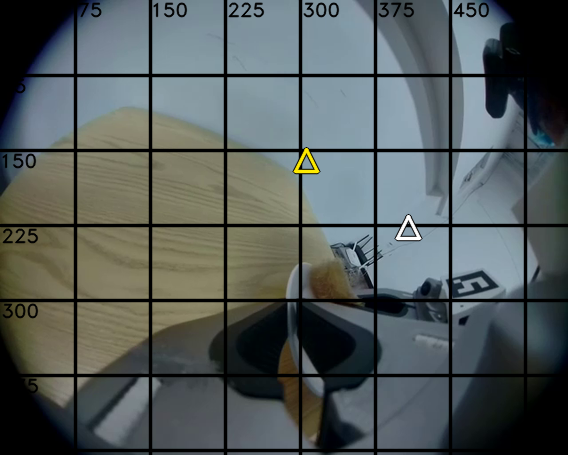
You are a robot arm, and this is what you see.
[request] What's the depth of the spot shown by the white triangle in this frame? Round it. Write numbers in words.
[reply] One hundred twenty-eight centimetres
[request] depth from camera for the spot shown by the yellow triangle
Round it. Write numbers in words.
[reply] Forty-seven centimetres
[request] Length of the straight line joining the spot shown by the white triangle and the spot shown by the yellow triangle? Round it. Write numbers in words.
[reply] One hundred sixty-two centimetres
